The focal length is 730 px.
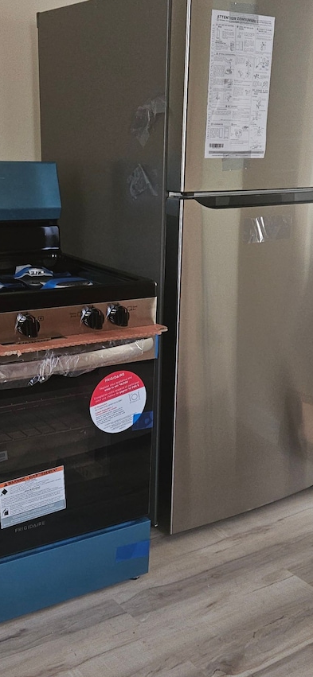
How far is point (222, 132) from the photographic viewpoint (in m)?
1.90

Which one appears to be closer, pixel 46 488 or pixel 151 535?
pixel 46 488

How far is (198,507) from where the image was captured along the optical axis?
2217mm

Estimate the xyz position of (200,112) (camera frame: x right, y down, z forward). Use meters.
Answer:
(0.11, -0.56, 1.85)

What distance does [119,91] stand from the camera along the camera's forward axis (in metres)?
2.01

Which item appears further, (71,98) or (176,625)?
(71,98)

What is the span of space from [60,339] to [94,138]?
758 mm

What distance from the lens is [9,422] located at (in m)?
1.67

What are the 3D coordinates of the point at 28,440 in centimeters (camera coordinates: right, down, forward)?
(-30, 24, 171)

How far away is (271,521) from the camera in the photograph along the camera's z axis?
2371 millimetres

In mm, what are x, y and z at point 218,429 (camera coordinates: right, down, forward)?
(184, 272, 2168)

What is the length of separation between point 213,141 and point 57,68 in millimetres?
634

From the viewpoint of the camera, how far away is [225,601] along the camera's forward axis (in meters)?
1.94

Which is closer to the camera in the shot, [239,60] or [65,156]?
[239,60]

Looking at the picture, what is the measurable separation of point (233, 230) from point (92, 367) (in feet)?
1.89

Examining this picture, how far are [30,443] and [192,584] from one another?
25.9 inches

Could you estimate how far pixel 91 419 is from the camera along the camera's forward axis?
178 cm

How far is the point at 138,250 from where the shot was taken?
2.06 m

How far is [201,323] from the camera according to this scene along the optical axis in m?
2.02

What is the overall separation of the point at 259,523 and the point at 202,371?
2.00 ft

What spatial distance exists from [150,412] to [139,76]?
874 millimetres
